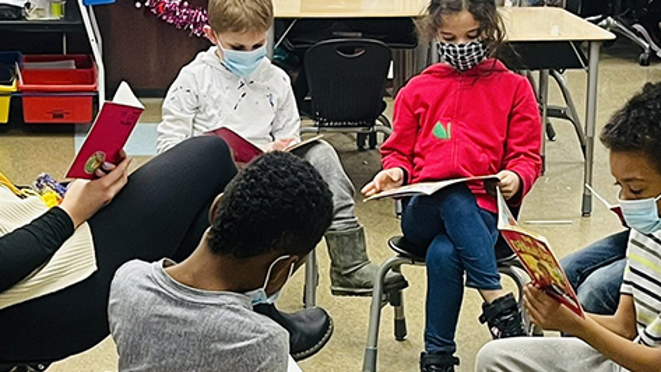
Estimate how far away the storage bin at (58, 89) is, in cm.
564.8
